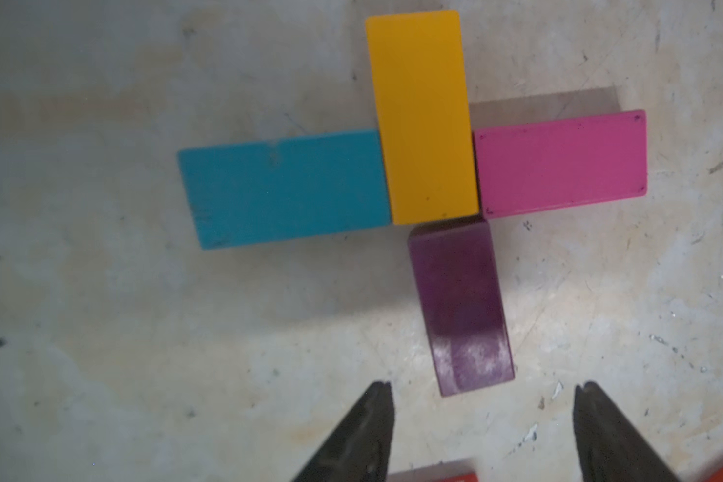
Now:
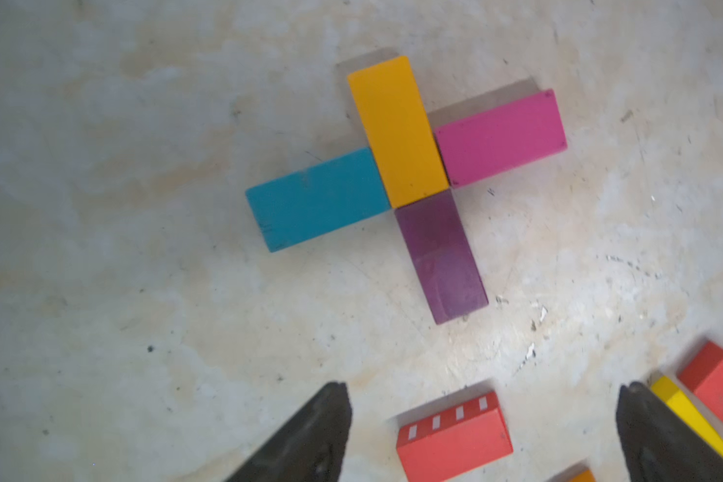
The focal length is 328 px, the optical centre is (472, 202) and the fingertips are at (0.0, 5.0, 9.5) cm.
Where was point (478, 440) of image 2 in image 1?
out of view
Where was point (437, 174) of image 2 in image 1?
[466, 192]
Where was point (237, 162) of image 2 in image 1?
[179, 104]
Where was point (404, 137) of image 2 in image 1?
[432, 129]
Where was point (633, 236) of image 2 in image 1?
[687, 317]
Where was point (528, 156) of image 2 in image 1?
[593, 194]
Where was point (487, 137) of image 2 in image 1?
[544, 156]
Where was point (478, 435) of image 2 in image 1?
out of view
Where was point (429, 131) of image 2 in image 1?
[468, 128]
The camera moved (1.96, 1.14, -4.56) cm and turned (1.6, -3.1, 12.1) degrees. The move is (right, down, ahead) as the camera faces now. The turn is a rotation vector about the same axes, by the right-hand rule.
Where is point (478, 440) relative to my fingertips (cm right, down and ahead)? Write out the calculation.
In image 1: out of view, so can't triangulate
Depth by eye ≈ 17.1 cm
Right of the camera ≈ 0.3 cm
Down from the camera ≈ 11.6 cm
Offset = (right, down, depth) − fingertips = (0.3, 11.6, 17.1) − (0.0, 5.0, 9.5) = (0.3, 6.6, 7.6) cm
If I closed now, would that point be between the fingertips? no
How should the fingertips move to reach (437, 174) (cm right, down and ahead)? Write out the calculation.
In image 1: (466, 192)
Lens distortion: small
Without the rotation = (466, 192) rotated by (-1.6, 3.1, -12.1) degrees = (483, 201)
Parallax in x = 483 − 437 = 46 px
Pixels from centre = 483 − 472 = 11 px
Depth = (focal length × move right − pixels from centre × move ahead) ÷ parallax = (328 × 1.96 − 11 × (-4.56)) ÷ 46 = (642.88 − (-50.16)) ÷ 46 = 693.04 ÷ 46 = 15.1 cm
Right of the camera = (x − centre x) × depth ÷ focal length = (437 − 472) × 15.1 ÷ 328 = -1.6 cm
Down from the camera = (y − centre y) × depth ÷ focal length = (174 − 202) × 15.1 ÷ 328 = -1.3 cm
Offset = (right, down, depth) − fingertips = (-1.6, -1.3, 15.1) − (0.0, 5.0, 9.5) = (-1.6, -6.3, 5.6) cm
If I closed now, would that point be between the fingertips? no
